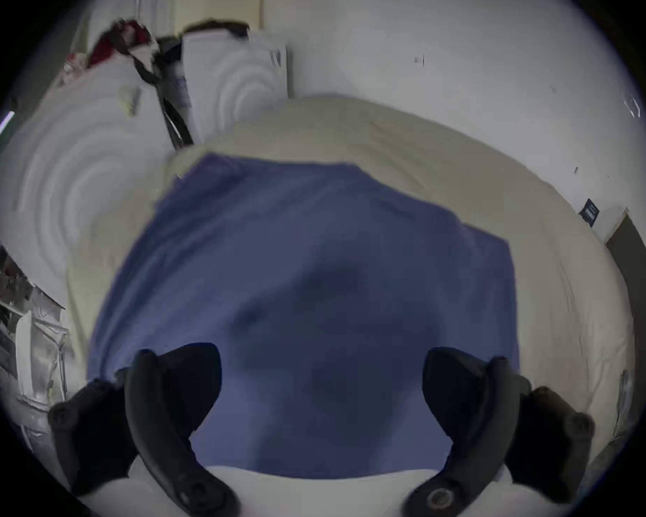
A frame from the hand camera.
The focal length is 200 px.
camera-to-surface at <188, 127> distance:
0.437 meters
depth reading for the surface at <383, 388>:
0.110 meters
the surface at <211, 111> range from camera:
0.458 meters
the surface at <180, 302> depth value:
0.142 meters
